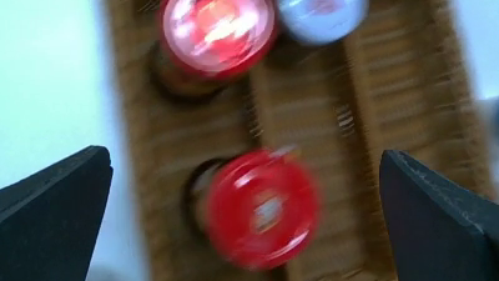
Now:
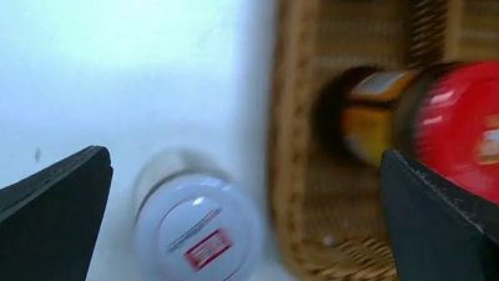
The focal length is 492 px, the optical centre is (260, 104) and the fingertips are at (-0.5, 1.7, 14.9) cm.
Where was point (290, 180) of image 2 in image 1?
[153, 274]
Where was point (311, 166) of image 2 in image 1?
[181, 256]
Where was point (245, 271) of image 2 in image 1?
out of view
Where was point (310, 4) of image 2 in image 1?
[139, 130]
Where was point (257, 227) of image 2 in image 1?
out of view
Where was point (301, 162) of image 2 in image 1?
[165, 256]
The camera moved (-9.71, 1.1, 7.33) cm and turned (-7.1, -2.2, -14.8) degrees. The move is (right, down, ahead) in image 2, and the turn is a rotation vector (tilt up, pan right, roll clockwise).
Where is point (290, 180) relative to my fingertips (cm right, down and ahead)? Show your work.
Same point in image 1: (153, 274)
Lens distortion: small
Corrected for the turn = (153, 274) rotated by (7.1, 2.2, 14.8) degrees = (145, 179)
Shift in x = 145 - 290 = -145 px
Pixels from centre = 145 - 260 = -115 px
Depth = (focal length × move right - pixels from centre × move ahead) / shift = (492 × (-9.71) - (-115) × 7.33) / (-145) = (-4777.32 - (-842.95)) / (-145) = -3934.37 / (-145) = 27.1 cm
Right of the camera = (x - centre x) × depth / focal length = (290 - 260) × 27.1 / 492 = 1.7 cm
Down from the camera = (y - centre y) × depth / focal length = (180 - 104) × 27.1 / 492 = 4.2 cm
From the fingertips = (right, down, depth) - fingertips = (1.7, 4.2, 27.1) - (-0.5, 1.7, 14.9) = (2.2, 2.5, 12.2) cm
Is that point where the fingertips would close? no
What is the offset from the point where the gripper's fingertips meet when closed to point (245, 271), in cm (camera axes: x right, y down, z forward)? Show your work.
Same point in image 1: out of view, so can't triangulate
Estimated depth ≈ 23.7 cm
Right of the camera = (x - centre x) × depth / focal length = (245 - 260) × 23.7 / 492 = -0.7 cm
Down from the camera = (y - centre y) × depth / focal length = (271 - 104) × 23.7 / 492 = 8.0 cm
From the fingertips = (right, down, depth) - fingertips = (-0.7, 8.0, 23.7) - (-0.5, 1.7, 14.9) = (-0.2, 6.3, 8.8) cm
Is that point where the fingertips would close? no
